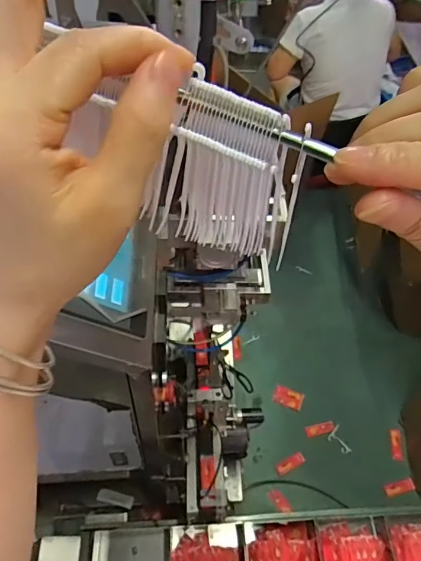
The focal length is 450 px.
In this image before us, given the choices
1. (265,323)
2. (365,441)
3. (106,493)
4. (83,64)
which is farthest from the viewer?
(265,323)

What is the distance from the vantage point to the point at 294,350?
66.02 inches

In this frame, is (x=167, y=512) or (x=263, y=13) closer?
(x=167, y=512)

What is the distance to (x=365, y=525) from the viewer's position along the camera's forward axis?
1019 mm

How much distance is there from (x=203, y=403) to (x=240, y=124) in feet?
2.95

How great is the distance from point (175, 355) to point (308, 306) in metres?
0.53

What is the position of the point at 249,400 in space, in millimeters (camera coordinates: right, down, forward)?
(130, 397, 1508)

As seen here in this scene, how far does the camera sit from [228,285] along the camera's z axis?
40.27 inches

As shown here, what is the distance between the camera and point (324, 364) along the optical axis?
5.242 feet

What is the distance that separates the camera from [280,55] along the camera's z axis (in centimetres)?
167.0

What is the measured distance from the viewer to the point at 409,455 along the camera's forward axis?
1.42m

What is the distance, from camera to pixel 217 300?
3.278 feet

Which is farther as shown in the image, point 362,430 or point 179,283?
point 362,430

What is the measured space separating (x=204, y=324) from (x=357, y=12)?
123.2cm

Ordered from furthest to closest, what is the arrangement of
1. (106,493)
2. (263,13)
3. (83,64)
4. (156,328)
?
(263,13), (106,493), (156,328), (83,64)

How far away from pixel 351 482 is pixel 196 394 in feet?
2.15

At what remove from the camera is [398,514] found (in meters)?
1.04

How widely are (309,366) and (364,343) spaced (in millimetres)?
211

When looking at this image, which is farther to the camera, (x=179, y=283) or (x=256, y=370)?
(x=256, y=370)

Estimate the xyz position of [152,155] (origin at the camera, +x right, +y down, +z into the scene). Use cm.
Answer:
(-2.1, -4.5, 16.2)

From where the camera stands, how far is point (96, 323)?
1.775 feet

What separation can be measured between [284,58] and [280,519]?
1.51 meters

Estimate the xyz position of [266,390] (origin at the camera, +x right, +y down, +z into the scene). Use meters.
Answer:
(0.186, 0.361, 1.499)
